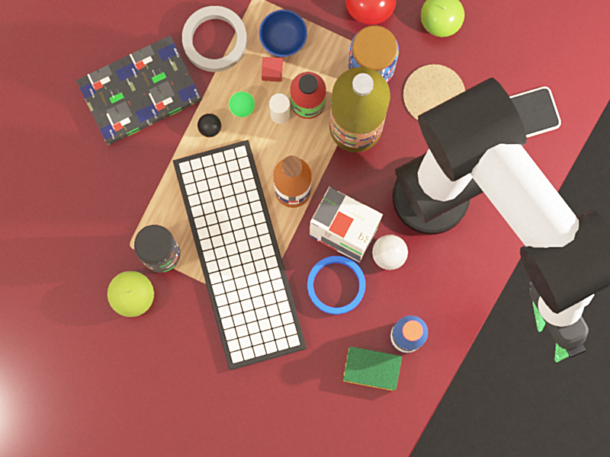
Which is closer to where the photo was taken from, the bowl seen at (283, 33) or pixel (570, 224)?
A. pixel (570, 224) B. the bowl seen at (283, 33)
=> A. pixel (570, 224)
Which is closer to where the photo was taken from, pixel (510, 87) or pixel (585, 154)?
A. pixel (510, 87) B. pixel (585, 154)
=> A. pixel (510, 87)
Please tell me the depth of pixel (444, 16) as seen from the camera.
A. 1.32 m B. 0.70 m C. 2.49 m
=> C. 2.49 m
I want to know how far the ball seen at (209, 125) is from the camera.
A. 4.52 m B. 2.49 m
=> B. 2.49 m
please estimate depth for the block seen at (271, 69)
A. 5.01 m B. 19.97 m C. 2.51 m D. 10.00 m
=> C. 2.51 m
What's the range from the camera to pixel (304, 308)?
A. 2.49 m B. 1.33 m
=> A. 2.49 m
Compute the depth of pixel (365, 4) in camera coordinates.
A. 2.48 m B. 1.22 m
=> A. 2.48 m
